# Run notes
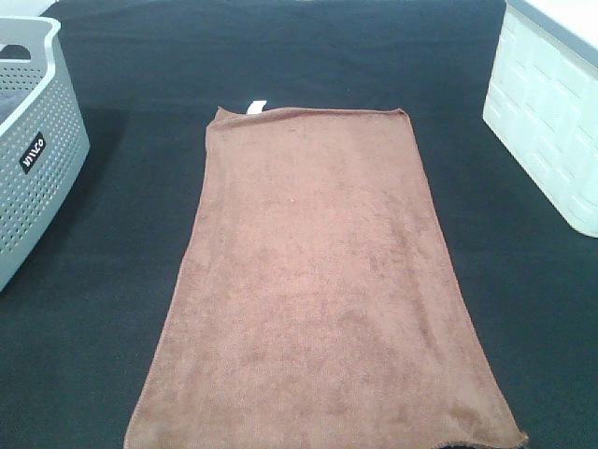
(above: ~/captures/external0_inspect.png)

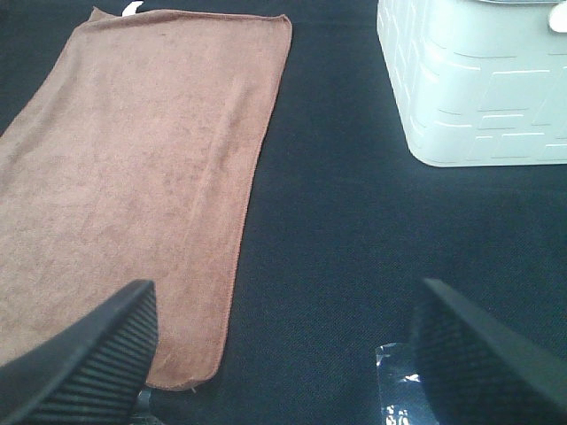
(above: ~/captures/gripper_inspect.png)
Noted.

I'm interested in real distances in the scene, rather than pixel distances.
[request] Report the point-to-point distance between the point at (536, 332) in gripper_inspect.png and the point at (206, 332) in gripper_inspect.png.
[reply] Roughly 264 mm in a straight line.
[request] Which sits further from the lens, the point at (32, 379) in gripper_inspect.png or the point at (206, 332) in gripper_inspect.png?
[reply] the point at (206, 332) in gripper_inspect.png
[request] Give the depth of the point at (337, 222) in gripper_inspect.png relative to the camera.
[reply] The depth is 428 mm.
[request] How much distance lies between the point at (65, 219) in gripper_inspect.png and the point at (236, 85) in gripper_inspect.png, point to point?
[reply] That's roughly 257 mm.
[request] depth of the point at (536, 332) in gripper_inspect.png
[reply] 357 mm or so.
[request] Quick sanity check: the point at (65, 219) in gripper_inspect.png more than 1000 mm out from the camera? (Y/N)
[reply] N
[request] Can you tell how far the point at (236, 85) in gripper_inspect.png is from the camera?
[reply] Looks like 562 mm.
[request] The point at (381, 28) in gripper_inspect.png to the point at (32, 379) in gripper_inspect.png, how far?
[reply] The distance is about 624 mm.
